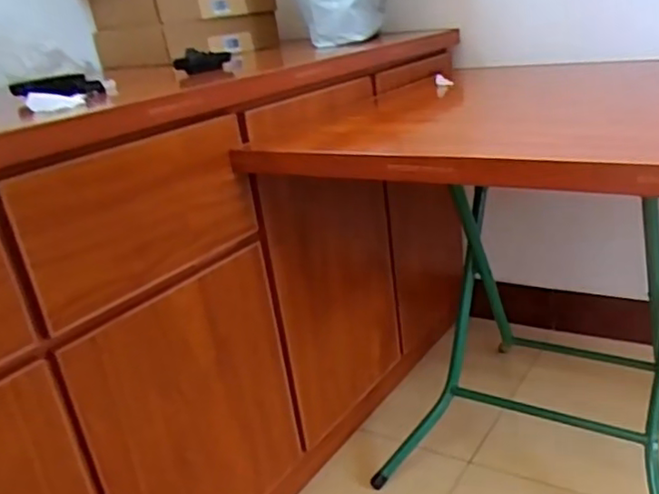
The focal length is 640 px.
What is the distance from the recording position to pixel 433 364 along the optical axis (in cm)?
161.5

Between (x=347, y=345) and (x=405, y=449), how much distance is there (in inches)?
9.42

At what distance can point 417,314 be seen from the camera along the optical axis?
149.3cm

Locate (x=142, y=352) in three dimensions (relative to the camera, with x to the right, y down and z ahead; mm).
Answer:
(-253, 145, 892)

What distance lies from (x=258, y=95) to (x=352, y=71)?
25.9cm

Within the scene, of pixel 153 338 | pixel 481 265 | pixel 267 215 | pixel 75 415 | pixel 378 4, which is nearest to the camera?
pixel 75 415

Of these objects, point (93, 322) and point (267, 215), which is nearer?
point (93, 322)

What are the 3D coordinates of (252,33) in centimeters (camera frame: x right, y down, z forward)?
(-18.0, -51.0, 156.5)

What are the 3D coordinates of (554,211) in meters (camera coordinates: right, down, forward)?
(0.552, -0.088, 1.523)

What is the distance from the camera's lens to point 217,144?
0.966 meters

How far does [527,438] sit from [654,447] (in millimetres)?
263

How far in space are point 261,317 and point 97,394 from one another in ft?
1.008

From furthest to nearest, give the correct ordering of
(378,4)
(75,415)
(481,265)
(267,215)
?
1. (378,4)
2. (481,265)
3. (267,215)
4. (75,415)

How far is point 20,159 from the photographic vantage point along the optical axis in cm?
76.3

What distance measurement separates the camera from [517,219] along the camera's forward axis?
1554 mm

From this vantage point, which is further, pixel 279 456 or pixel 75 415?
pixel 279 456

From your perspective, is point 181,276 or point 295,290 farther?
point 295,290

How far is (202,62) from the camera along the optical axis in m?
1.167

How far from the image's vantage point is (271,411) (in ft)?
3.662

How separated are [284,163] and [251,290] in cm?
23.9

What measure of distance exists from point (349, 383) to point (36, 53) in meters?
0.898

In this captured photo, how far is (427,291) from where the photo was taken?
150.0cm

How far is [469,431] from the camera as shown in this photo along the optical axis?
4.182 ft
